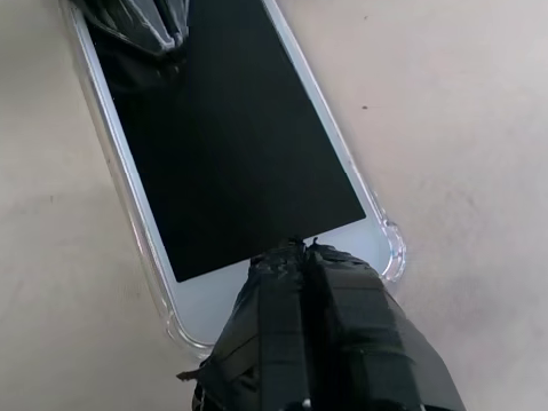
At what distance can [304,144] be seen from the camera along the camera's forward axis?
0.404ft

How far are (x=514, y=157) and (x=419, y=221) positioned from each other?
0.040 m

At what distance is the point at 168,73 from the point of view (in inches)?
4.68

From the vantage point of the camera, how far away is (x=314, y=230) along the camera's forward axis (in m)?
0.115

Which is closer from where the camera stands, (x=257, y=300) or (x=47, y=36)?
(x=257, y=300)

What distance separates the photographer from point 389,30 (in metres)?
0.144

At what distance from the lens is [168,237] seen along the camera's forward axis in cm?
10.6

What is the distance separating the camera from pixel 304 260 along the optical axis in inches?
3.39

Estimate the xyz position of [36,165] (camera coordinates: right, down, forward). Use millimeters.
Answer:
(-59, -10, 109)

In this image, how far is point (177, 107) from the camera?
0.116m

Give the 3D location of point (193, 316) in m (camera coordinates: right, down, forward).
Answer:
(-0.018, 0.025, 0.101)

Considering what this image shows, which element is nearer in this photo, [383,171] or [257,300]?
[257,300]

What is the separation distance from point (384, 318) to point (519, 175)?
0.305ft

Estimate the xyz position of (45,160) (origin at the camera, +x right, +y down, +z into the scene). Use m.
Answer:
(-0.057, -0.011, 0.110)

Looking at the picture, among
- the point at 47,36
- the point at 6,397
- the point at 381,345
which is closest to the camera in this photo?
the point at 381,345

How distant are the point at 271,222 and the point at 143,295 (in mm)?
35

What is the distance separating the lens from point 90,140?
0.114m

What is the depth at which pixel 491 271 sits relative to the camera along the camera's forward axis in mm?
121

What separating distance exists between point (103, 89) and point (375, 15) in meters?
0.086

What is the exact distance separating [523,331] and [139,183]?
0.104 meters

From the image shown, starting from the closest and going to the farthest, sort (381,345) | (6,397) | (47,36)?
(381,345)
(6,397)
(47,36)

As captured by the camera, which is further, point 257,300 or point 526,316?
point 526,316
